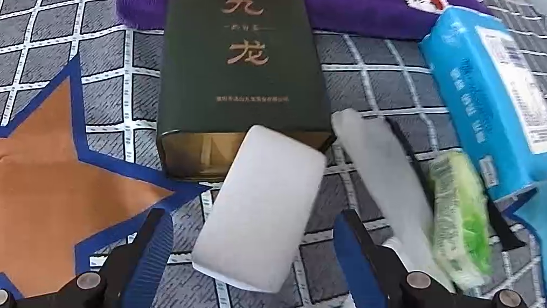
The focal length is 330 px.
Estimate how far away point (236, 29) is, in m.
0.16
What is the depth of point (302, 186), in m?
0.12
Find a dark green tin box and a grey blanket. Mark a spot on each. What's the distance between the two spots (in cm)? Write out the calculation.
Dark green tin box: at (242, 63), depth ~ 14.8 cm
Grey blanket: at (6, 37), depth ~ 20.0 cm
Difference across the image ~ 19.5 cm
Depth difference = 20.0 - 14.8 = 5.2 cm
Total distance = sqrt(difference across the image**2 + depth difference**2) = sqrt(19.5**2 + 5.2**2) = 20.2 cm
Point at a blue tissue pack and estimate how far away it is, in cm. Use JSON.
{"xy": [496, 95], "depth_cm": 19.1}
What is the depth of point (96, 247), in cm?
15.2
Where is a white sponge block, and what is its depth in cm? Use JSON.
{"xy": [258, 215], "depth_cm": 11.2}
